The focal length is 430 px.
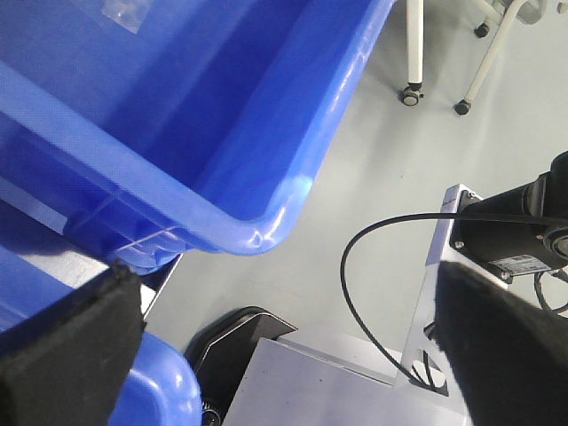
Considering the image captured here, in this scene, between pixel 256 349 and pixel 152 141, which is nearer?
pixel 152 141

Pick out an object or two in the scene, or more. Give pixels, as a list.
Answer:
- black cable (349, 302)

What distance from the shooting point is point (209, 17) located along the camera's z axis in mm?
387

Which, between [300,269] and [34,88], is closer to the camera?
[34,88]

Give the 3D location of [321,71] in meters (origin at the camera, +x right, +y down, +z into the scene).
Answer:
(0.022, -0.071, 0.255)

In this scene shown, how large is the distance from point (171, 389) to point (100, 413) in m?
0.072

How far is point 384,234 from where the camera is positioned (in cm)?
138.9

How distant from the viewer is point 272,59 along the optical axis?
0.408 m

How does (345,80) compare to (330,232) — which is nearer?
(345,80)

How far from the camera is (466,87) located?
1807 millimetres

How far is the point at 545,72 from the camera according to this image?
2.148m

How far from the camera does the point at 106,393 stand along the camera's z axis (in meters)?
0.093

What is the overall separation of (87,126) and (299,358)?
28.66 inches

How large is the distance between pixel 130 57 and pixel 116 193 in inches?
7.75

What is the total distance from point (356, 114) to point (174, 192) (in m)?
1.365

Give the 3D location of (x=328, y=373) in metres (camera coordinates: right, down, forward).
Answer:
(0.074, 0.302, 0.734)

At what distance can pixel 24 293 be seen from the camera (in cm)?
14.1

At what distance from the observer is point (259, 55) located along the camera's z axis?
40.2 cm
